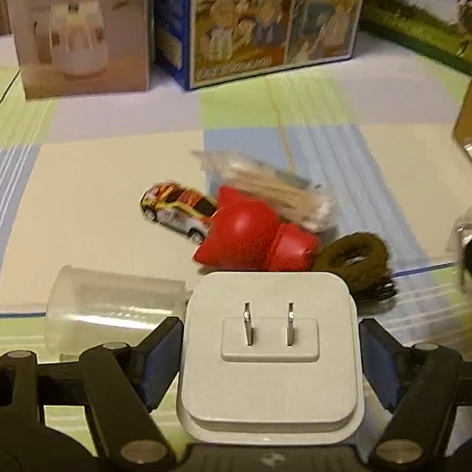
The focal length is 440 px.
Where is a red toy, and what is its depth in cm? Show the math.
Pixel: (246, 236)
Edges: (210, 223), (311, 262)
Span in the image = sqrt((311 - 210)^2 + (262 - 223)^2) = 108 px
True span ≈ 6.3 cm
Depth = focal length * true span / span in the image = 440 * 6.3 / 108 = 25.7 cm
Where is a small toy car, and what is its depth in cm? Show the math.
Pixel: (171, 205)
Edges: (169, 226), (188, 188)
Span in the image = sqrt((188 - 169)^2 + (226 - 188)^2) = 42 px
True span ≈ 2.9 cm
Depth = focal length * true span / span in the image = 440 * 2.9 / 42 = 30.4 cm
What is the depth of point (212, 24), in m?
0.38
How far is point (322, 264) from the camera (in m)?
0.25
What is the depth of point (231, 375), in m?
0.11
